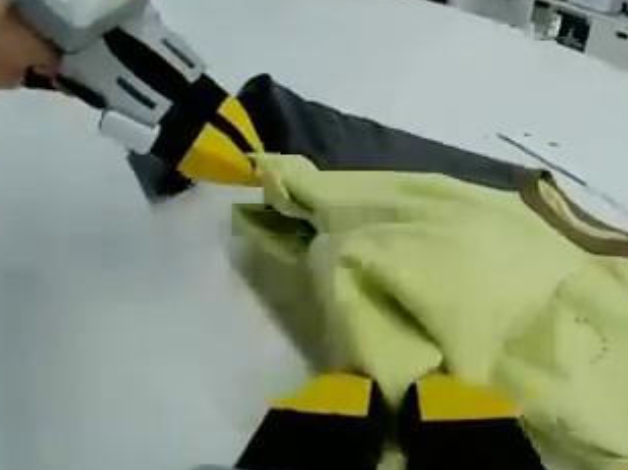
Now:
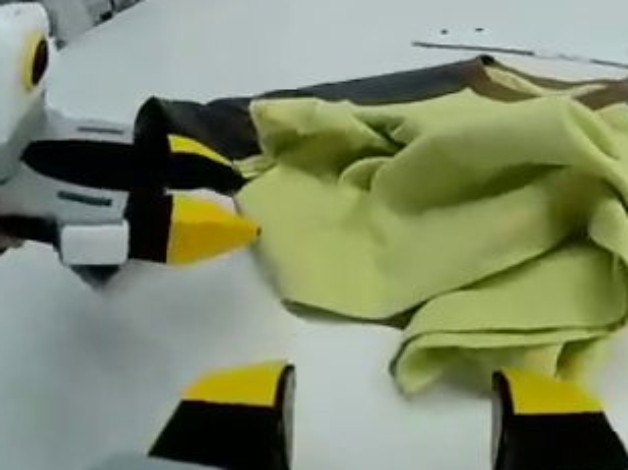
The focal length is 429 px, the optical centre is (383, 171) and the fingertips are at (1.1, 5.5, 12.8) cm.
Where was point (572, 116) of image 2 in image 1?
[584, 252]
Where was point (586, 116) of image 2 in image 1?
[595, 257]
